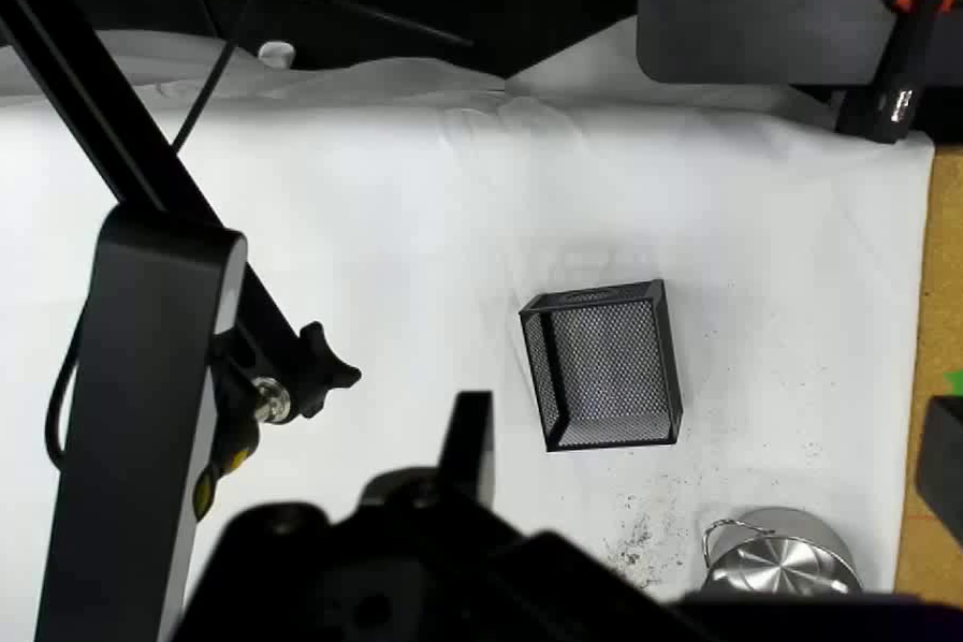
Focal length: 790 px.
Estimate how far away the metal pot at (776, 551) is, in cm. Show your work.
Real size ≈ 11.4 cm
Opposite edges: (703, 551), (849, 551)
Size in the image = 849 - 703 = 146 px
Depth = focal length × real size / size in the image = 790 × 11.4 / 146 = 61.7 cm
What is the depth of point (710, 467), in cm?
64.8
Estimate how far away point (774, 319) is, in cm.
60.0
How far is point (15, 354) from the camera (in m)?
0.779
